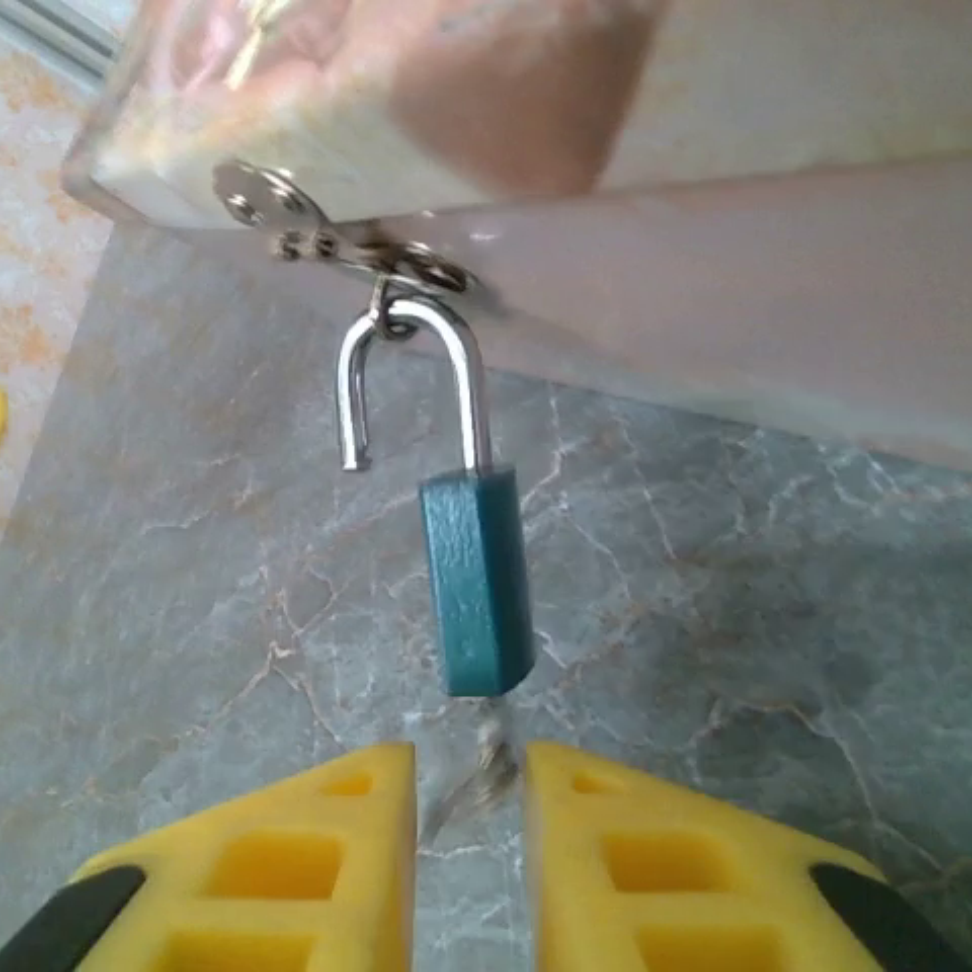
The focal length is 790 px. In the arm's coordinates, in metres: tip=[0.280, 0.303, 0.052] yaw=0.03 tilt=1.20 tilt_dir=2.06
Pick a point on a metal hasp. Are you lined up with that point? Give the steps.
Metal hasp: at (322, 244)
Going straight down, the gripper lands at: (663, 807)
Offset right in the picture ≈ 0.009 m, ignoring height (the point only appears left of the landing spot because of the viewpoint)
Offset up in the picture ≈ 0.058 m
Picture right, in the arm's axes = (cos(yaw), sin(yaw)) = (cos(0.03), sin(0.03)) = (1.000, 0.030)
Picture up, in the arm's axes = (-sin(yaw), cos(yaw)) = (-0.030, 1.000)
Move = offset right × picture right + offset up × picture up = 0.009 × (1.000, 0.030) + 0.058 × (-0.030, 1.000) = (0.007, 0.058) m
Target = tip + move = (0.280, 0.303) + (0.007, 0.058) = (0.287, 0.361) m
Distance to move = √(0.007² + 0.058²) = 0.058 m
Lined up (within 0.02 m)? 0.058 ≥ 0.02, so no
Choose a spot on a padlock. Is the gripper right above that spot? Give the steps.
Padlock: at (476, 580)
Going straight down, the gripper lands at: (663, 807)
Offset right in the picture ≈ 0.015 m, ignoring height (the point only appears left of the landing spot because of the viewpoint)
Offset up in the picture ≈ 0.018 m
Picture right, in the arm's axes = (cos(yaw), sin(yaw)) = (cos(0.03), sin(0.03)) = (1.000, 0.030)
Picture up, in the arm's axes = (-sin(yaw), cos(yaw)) = (-0.030, 1.000)
Move = offset right × picture right + offset up × picture up = 0.015 × (1.000, 0.030) + 0.018 × (-0.030, 1.000) = (0.014, 0.018) m
Target = tip + move = (0.280, 0.303) + (0.014, 0.018) = (0.294, 0.321) m
Distance to move = √(0.014² + 0.018²) = 0.023 m
Lined up (within 0.02 m)? 0.023 ≥ 0.02, so no
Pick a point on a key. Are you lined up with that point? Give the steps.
Key: at (462, 786)
Going straight down, the gripper lands at: (663, 807)
Offset right in the picture ≈ -0.042 m
Offset up in the picture ≈ 0.008 m
Picture right, in the arm's axes = (cos(yaw), sin(yaw)) = (cos(0.03), sin(0.03)) = (1.000, 0.030)
Picture up, in the arm's axes = (-sin(yaw), cos(yaw)) = (-0.030, 1.000)
Move = offset right × picture right + offset up × picture up = -0.042 × (1.000, 0.030) + 0.008 × (-0.030, 1.000) = (-0.042, 0.007) m
Target = tip + move = (0.280, 0.303) + (-0.042, 0.007) = (0.238, 0.310) m
Distance to move = √((-0.042)² + 0.007²) = 0.043 m
Lined up (within 0.02 m)? 0.043 ≥ 0.02, so no
